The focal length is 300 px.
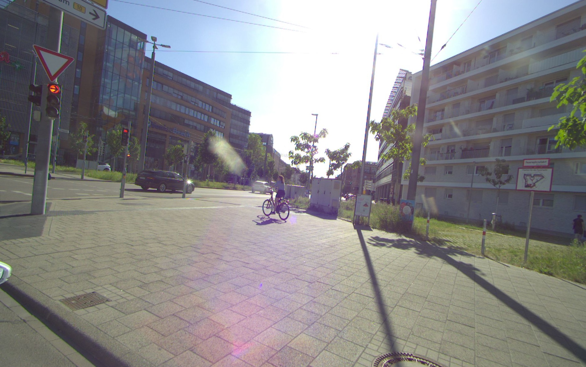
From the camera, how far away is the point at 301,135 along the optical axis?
23911 mm

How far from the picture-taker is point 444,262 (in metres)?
6.83

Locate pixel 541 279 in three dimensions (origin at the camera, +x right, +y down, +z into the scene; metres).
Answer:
(5.13, 1.74, 6.24)

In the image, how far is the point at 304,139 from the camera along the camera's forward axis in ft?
78.8

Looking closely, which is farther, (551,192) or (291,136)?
(291,136)

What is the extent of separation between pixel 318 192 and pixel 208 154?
70.7ft

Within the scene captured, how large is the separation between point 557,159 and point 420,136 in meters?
26.8

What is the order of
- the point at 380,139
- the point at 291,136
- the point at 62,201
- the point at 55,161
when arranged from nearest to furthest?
the point at 62,201
the point at 380,139
the point at 291,136
the point at 55,161

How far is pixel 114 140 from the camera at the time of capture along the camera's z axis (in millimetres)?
42790

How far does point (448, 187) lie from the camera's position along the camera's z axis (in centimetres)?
4143

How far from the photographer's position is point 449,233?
1398 centimetres

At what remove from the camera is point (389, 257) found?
6.71 metres

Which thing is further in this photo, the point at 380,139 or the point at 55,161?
the point at 55,161

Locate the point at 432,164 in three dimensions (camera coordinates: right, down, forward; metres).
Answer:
(20.17, -3.73, 43.78)

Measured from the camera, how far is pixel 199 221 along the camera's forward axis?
30.1 ft

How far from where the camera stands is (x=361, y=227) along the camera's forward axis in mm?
12196

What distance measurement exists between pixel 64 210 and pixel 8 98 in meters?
55.5

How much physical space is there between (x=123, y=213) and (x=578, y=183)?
35988 mm

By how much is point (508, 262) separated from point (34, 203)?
547 inches

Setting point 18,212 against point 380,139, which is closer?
point 18,212

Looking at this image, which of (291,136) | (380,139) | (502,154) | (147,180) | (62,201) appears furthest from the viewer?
(502,154)

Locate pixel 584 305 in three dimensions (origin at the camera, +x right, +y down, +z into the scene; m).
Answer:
(4.63, 1.74, 4.80)

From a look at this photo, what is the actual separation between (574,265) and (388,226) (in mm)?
5585
